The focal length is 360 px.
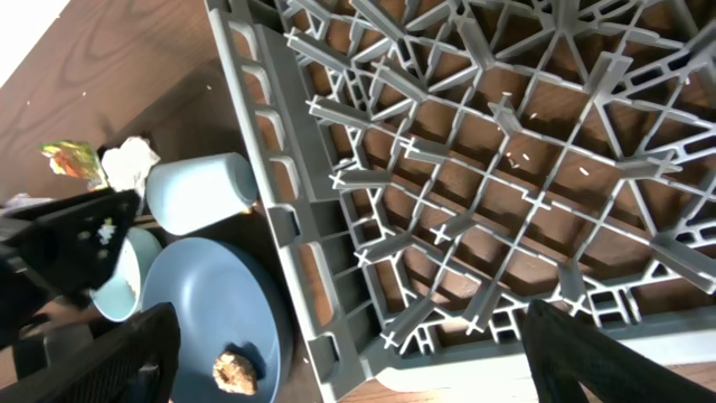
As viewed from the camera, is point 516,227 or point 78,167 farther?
point 78,167

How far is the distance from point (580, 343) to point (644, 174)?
18.6 cm

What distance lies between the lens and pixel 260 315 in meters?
0.39

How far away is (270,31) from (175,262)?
26.7 centimetres

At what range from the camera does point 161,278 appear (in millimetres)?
411

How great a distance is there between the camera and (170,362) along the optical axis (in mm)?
92

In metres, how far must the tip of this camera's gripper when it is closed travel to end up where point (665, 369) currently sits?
0.06

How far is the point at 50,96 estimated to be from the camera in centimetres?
59.7

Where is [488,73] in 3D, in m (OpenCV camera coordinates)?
(0.099, -0.094, 0.269)

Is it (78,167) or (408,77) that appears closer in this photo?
(408,77)

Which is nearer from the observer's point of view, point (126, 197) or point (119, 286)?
point (126, 197)

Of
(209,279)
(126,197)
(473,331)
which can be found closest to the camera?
(473,331)

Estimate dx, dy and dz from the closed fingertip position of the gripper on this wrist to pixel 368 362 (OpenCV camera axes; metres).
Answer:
(0.011, 0.088, 0.179)

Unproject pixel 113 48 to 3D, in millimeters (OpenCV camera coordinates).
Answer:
(-340, -212, 507)

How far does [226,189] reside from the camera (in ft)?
1.09

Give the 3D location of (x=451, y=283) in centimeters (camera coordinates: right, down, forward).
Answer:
(7.9, 6.9, 29.7)

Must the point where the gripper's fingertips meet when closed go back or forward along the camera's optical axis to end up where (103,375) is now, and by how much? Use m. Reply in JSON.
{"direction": "back", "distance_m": 0.027}

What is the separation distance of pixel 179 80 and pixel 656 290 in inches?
19.86

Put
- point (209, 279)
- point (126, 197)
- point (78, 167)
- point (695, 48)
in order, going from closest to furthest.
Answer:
1. point (695, 48)
2. point (126, 197)
3. point (209, 279)
4. point (78, 167)

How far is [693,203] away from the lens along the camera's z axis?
21.1 centimetres

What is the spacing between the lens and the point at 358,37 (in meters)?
0.31

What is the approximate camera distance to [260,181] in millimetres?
256

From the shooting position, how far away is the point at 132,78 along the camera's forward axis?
489 mm

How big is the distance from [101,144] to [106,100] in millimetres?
66

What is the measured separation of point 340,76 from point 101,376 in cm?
28.8

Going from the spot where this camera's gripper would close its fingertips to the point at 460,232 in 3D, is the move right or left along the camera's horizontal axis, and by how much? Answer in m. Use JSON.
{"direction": "right", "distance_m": 0.066}

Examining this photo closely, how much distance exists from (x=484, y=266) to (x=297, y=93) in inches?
8.45
